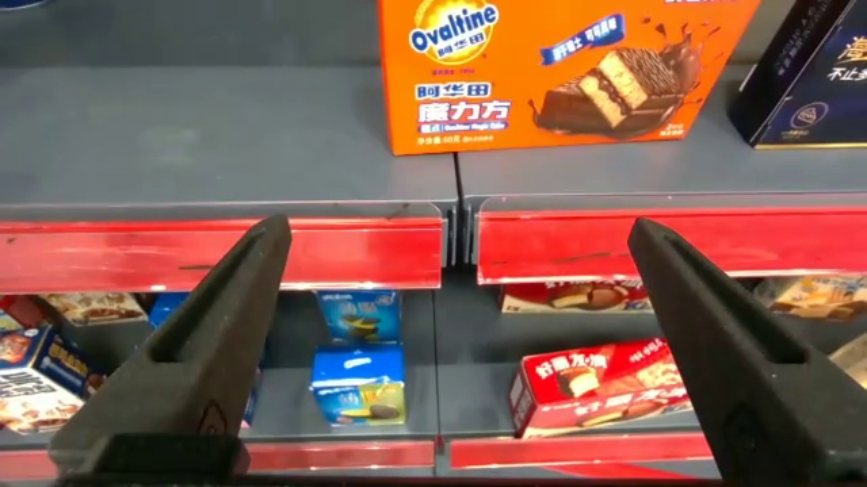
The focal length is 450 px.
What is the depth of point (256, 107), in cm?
29.9
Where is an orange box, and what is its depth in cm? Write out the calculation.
Location: (516, 73)
Endpoints: (385, 77), (717, 77)
Apparent size = 717 - 385 = 332 px
Real size: about 18.9 cm
Depth = focal length * real size / apparent size = 450 * 18.9 / 332 = 25.6 cm
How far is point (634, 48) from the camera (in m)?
0.236
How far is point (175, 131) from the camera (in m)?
0.281
